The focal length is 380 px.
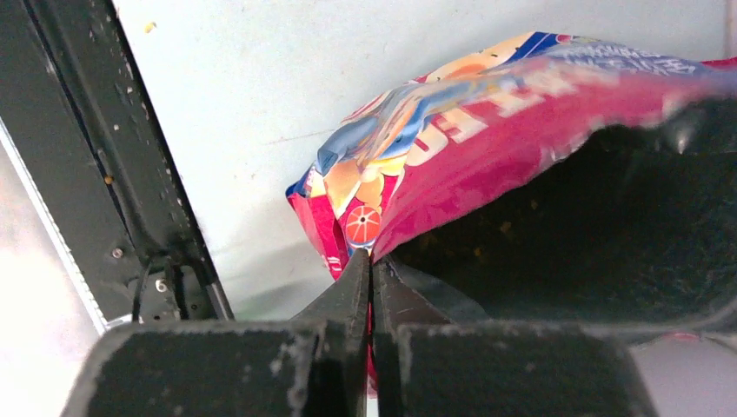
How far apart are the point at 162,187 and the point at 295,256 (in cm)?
15.8

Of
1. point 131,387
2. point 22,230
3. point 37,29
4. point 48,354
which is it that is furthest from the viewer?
point 48,354

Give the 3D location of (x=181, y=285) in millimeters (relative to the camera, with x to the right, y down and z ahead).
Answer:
(-210, 84, 409)

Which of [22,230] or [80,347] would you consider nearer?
[22,230]

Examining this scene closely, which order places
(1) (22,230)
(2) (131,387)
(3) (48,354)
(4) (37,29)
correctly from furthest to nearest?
(3) (48,354) → (1) (22,230) → (4) (37,29) → (2) (131,387)

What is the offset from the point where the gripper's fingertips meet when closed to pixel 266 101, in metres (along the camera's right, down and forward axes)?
(-0.109, -0.130, 0.241)

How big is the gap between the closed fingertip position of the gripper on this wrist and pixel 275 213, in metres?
0.291

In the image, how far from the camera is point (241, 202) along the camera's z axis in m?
0.409

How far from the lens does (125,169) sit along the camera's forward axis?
37.4cm

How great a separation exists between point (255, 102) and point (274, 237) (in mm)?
149

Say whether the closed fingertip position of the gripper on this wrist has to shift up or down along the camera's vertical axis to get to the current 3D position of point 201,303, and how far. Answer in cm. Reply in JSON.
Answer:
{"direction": "down", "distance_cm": 8.8}

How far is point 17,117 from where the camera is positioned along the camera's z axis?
0.342m

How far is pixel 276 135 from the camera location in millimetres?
400

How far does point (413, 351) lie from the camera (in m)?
0.033

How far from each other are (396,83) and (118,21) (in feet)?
0.904

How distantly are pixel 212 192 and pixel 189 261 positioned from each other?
3.17 inches

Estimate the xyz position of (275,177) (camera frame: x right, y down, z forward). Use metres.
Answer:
(-0.106, -0.034, 0.410)

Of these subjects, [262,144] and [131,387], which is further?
[262,144]

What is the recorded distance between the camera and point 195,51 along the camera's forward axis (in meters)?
0.365

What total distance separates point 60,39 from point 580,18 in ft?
1.802

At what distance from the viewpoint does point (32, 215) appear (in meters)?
0.364

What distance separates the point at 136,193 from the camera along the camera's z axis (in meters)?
0.381

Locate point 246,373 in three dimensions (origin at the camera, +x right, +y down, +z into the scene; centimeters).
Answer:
(-1.0, 1.4, 3.1)

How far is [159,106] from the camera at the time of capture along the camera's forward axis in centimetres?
36.9

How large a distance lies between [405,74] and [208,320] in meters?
0.353

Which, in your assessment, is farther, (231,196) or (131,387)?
(231,196)

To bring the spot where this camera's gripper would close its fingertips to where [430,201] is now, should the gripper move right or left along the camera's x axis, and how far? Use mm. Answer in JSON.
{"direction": "right", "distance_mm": 24}
